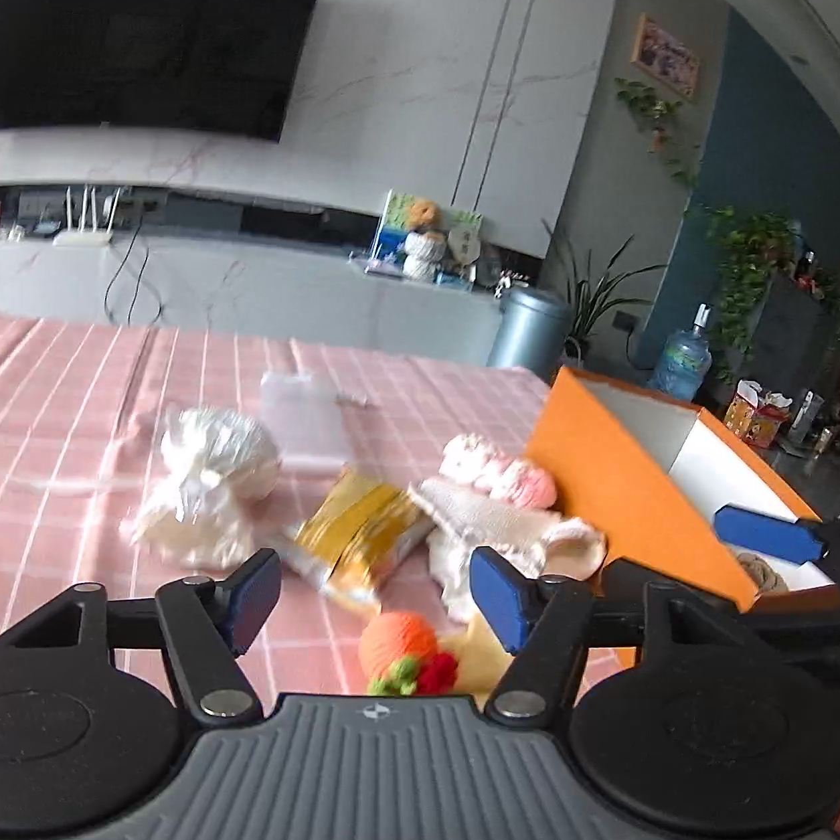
1. Would moving the pink-and-white plush a bit to the right, as the camera sees it, bring it sideways closer to the yellow packet at (360, 535)?
no
2. Scanning the image left to right, which of the pink-and-white plush or the yellow packet at (360, 535) would the arm reach last?
the pink-and-white plush
